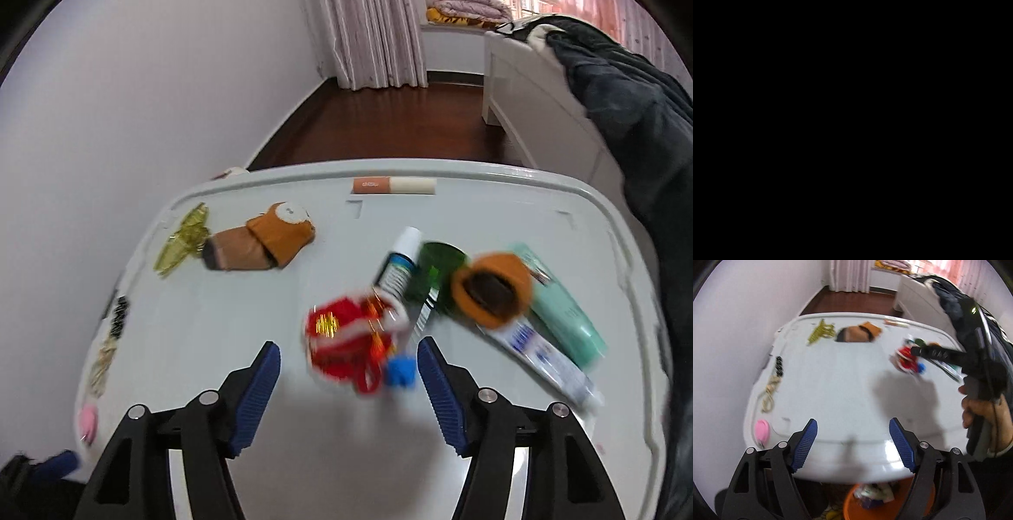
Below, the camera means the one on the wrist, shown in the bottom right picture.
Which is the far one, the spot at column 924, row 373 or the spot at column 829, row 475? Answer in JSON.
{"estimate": "spot at column 924, row 373"}
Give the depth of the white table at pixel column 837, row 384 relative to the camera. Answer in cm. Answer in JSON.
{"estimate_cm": 23.3}
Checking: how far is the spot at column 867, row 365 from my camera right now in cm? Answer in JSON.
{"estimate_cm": 26.0}
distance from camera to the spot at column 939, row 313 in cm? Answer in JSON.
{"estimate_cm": 46.9}
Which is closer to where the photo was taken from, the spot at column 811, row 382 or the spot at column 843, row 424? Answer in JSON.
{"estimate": "spot at column 843, row 424"}
